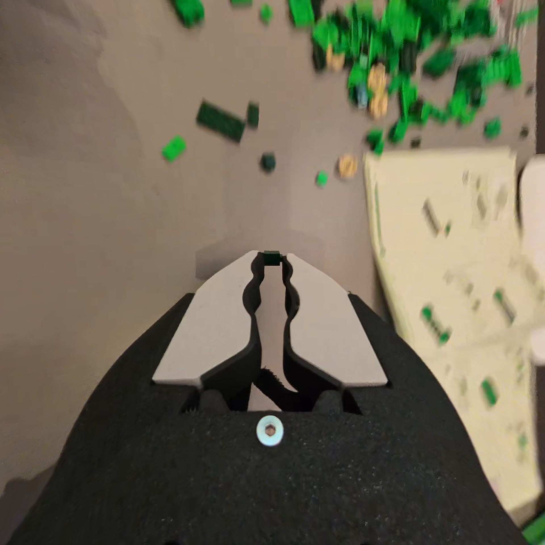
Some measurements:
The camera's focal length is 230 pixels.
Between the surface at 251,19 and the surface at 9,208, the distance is 205 mm.
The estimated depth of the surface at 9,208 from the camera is 135 mm.
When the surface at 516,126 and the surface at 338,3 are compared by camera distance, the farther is the surface at 516,126.
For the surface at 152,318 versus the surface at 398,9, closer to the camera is the surface at 152,318.
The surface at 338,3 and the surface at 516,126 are 220 mm apart.
